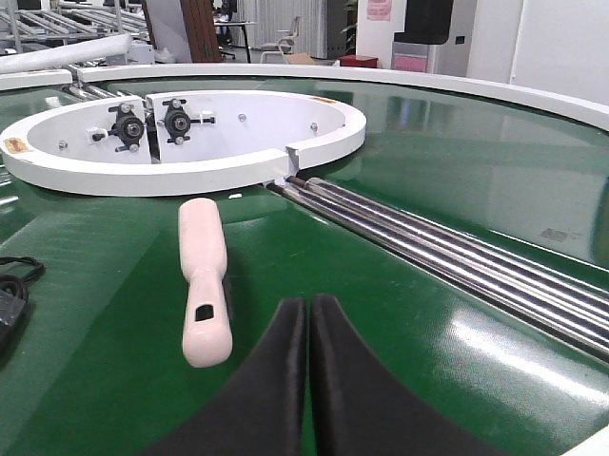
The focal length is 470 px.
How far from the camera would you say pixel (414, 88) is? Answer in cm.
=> 144.8
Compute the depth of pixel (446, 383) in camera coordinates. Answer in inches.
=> 12.9
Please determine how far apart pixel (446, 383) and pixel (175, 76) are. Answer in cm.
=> 149.3
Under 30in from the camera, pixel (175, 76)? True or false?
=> False
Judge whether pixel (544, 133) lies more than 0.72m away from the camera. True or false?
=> True
